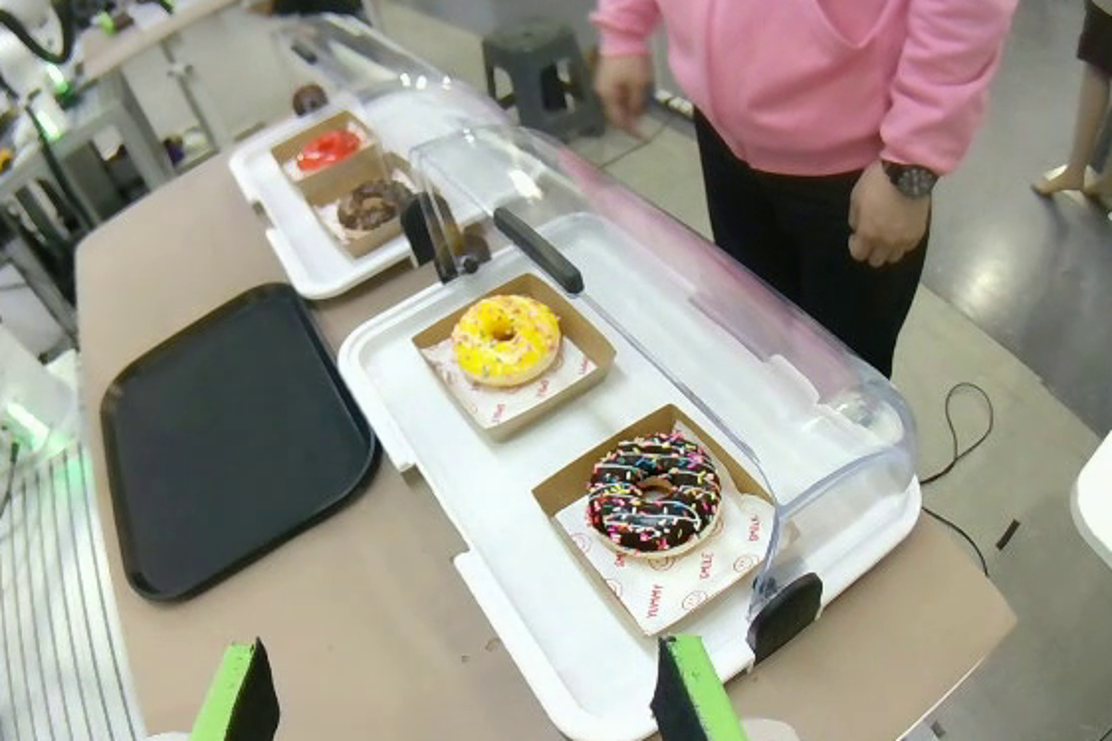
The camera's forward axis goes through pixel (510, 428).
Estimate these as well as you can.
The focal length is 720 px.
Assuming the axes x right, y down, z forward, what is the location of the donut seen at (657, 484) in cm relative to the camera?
10.0, 3.9, 48.4
